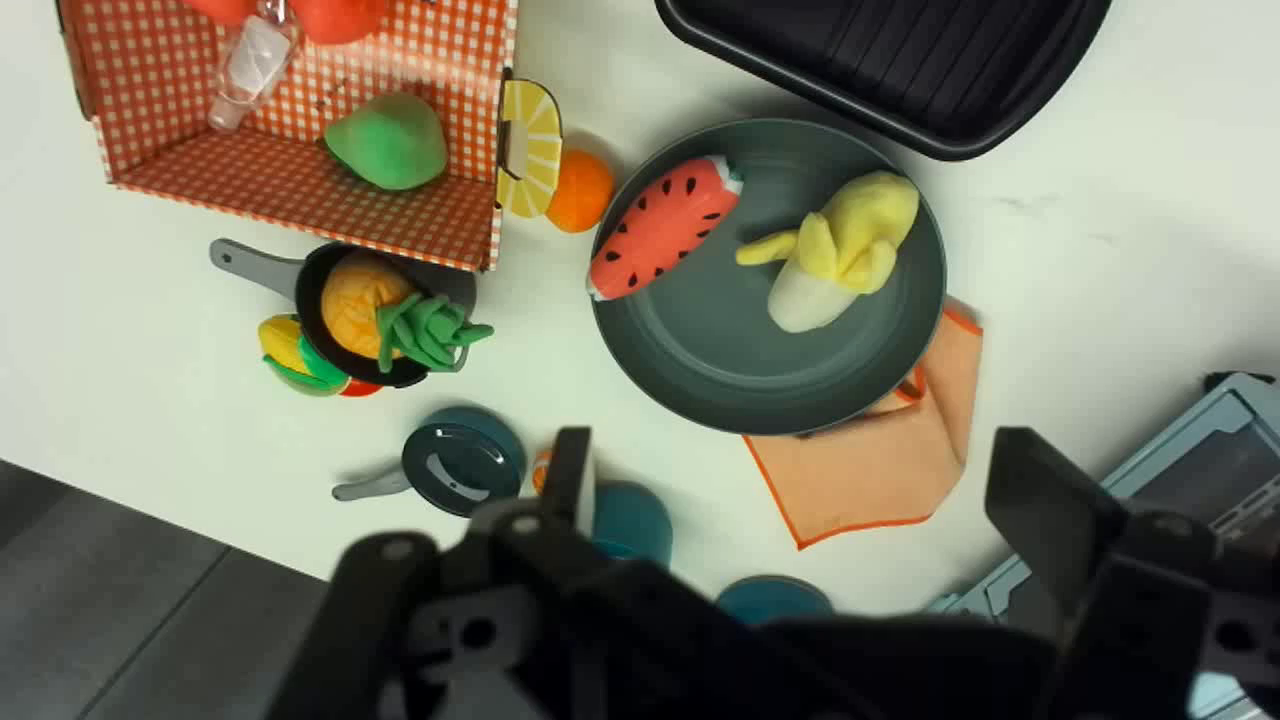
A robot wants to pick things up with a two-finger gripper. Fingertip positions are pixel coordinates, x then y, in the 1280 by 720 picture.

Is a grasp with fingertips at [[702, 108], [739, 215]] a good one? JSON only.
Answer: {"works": true}

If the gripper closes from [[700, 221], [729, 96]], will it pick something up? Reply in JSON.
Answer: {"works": false, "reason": "finger_hits_object"}

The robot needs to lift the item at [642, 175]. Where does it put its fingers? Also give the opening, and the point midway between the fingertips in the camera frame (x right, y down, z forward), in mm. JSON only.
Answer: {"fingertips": [[740, 221], [744, 266]], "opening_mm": 36, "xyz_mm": [73, -87, 541]}

